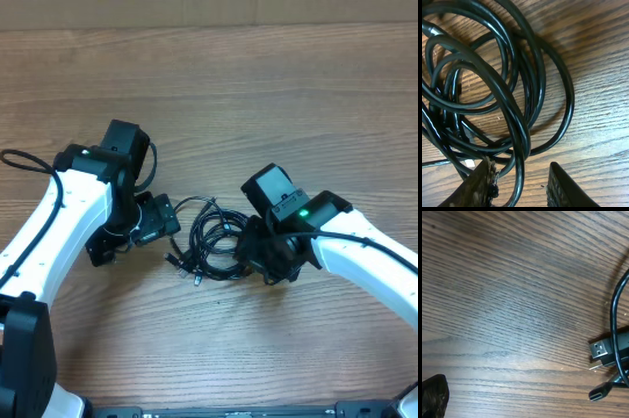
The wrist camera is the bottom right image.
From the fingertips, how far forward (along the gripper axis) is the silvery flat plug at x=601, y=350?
Around 70mm to go.
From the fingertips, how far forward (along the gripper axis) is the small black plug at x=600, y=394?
Around 70mm to go.
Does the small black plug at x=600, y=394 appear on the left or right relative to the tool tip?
Right, that's it.
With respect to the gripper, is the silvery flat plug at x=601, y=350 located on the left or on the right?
The silvery flat plug at x=601, y=350? right.
